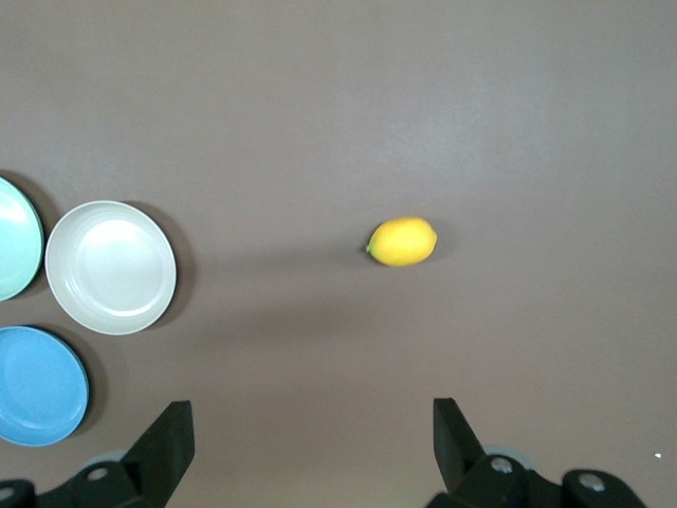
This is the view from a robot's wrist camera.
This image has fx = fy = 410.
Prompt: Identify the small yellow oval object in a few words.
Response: a lemon

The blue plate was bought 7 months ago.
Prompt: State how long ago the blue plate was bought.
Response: 7 months ago

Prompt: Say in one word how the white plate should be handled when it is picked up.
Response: carefully

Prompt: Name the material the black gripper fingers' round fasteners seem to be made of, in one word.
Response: metal

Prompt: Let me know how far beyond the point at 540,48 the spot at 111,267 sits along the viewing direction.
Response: It's 0.089 meters farther away.

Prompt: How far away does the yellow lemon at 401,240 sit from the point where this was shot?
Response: Depth: 0.520 meters.

